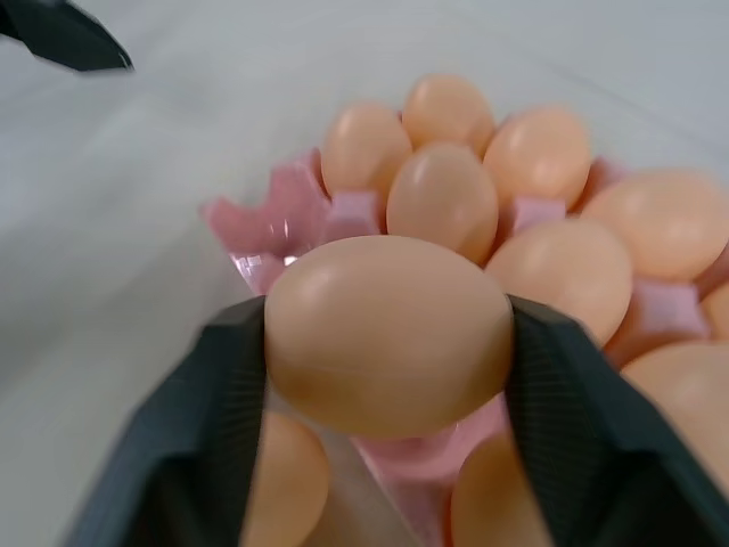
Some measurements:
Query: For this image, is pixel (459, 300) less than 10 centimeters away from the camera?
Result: Yes.
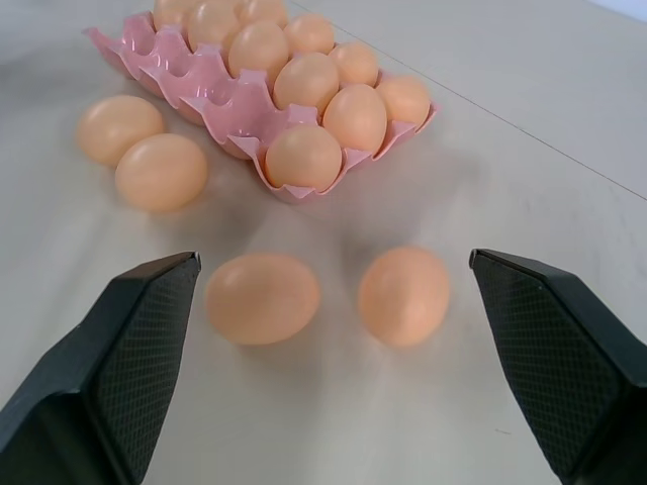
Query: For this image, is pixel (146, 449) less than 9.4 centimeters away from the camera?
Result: Yes.
